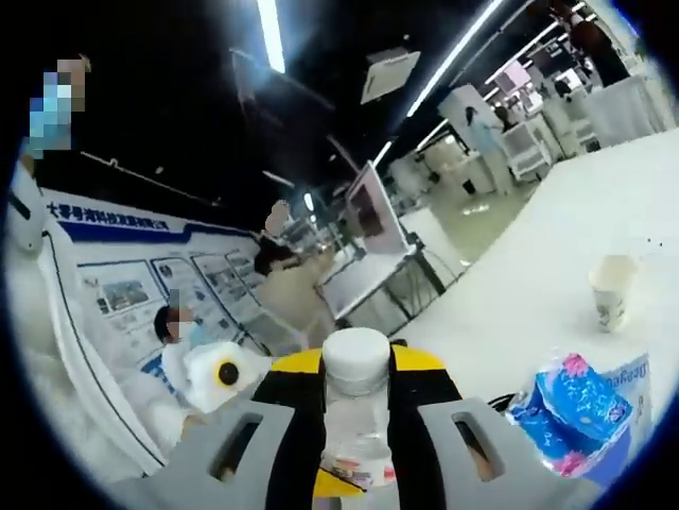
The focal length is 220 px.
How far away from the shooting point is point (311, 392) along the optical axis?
64 mm

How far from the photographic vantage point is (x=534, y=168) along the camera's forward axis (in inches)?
69.82

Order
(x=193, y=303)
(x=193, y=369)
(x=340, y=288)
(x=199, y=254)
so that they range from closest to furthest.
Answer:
(x=193, y=369), (x=340, y=288), (x=193, y=303), (x=199, y=254)

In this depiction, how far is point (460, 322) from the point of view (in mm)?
404

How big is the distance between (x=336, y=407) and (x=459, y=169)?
505.9cm

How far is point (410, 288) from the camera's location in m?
2.119

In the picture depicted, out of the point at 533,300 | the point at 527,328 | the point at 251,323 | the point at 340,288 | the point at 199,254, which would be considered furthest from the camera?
the point at 199,254

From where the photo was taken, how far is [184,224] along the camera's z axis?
2496mm

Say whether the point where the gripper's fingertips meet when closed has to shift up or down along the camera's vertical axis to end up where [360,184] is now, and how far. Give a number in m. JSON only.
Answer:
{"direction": "up", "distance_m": 0.245}

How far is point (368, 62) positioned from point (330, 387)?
122.56 inches

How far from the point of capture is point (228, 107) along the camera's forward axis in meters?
1.882

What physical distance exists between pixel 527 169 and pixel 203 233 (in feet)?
14.807

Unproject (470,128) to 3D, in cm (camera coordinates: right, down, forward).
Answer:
(178.8, -182.3, 272.7)

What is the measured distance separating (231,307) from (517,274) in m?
2.907

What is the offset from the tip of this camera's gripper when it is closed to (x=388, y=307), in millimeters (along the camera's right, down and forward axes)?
(292, 452, 1719)

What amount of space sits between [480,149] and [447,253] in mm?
2080

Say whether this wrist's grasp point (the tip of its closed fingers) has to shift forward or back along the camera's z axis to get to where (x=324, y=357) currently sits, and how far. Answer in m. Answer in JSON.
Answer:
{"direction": "back", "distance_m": 0.032}

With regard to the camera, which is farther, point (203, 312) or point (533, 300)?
point (203, 312)

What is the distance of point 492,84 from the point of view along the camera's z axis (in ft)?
10.576

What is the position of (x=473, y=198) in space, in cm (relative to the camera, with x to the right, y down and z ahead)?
(254.1, -104.6, 417.2)

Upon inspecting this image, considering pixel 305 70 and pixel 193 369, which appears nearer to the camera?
pixel 193 369

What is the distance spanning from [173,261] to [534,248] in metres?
2.780

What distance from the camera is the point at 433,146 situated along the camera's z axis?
4630mm

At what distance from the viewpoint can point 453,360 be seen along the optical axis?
1.063 feet

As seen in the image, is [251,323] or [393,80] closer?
[251,323]

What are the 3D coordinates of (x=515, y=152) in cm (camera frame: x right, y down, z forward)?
(187.8, -110.5, 192.8)

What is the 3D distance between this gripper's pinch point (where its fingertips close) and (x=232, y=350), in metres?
0.124
